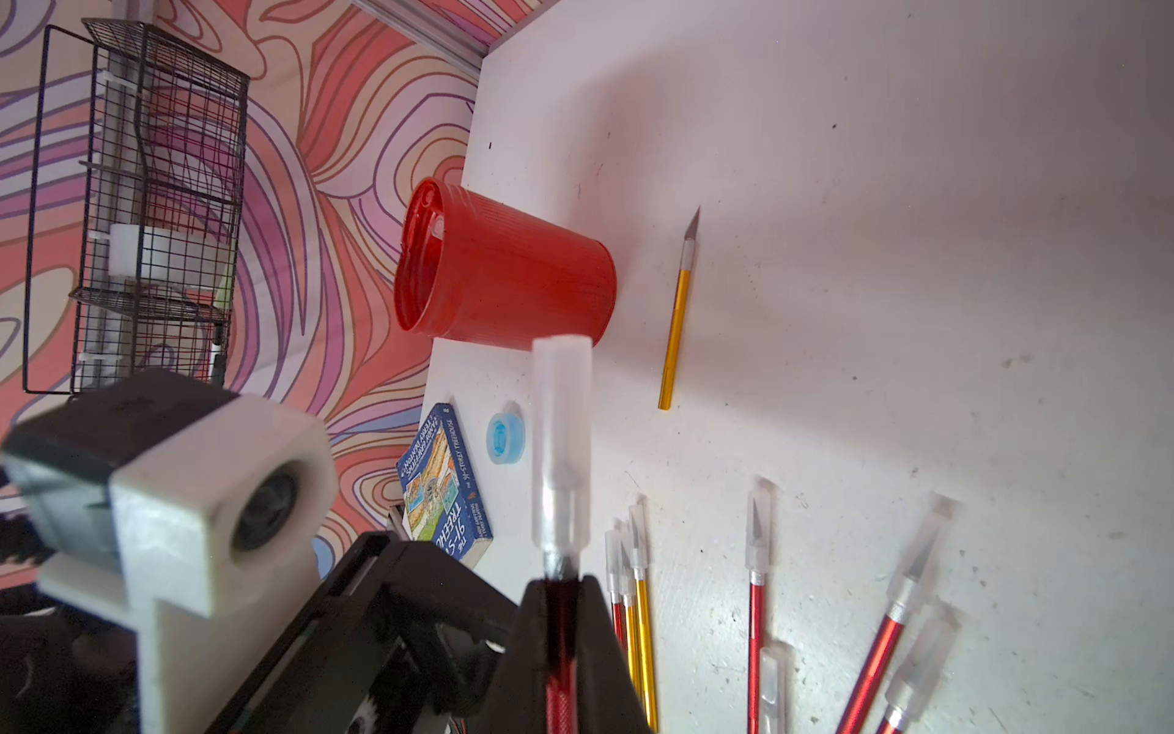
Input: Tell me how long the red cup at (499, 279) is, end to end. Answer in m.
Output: 0.179
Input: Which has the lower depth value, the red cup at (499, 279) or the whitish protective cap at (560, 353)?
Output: whitish protective cap
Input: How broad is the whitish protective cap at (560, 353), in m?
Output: 0.013
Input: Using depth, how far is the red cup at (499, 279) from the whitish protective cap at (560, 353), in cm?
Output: 20.4
